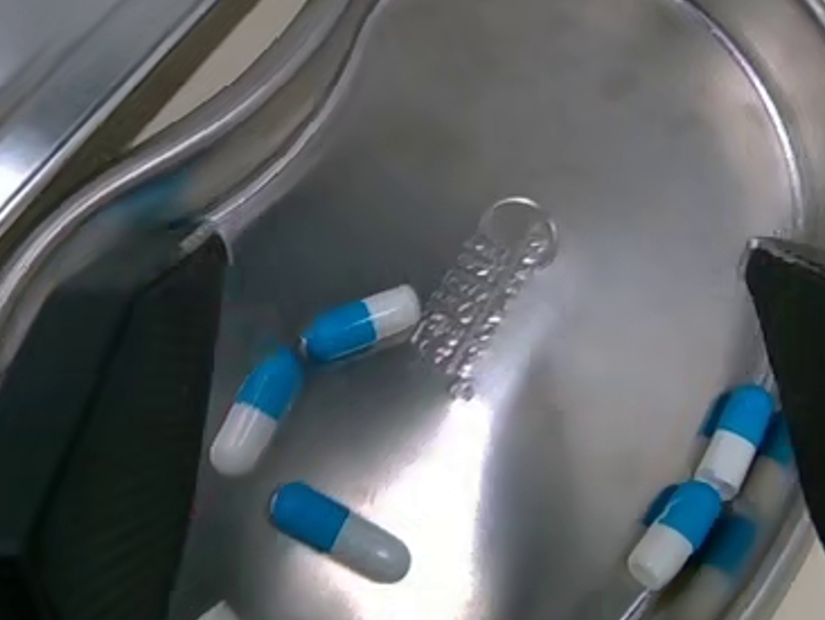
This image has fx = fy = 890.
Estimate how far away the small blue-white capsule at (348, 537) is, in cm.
14.5
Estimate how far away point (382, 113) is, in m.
0.171
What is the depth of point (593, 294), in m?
0.169
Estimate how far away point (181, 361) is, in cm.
8.3
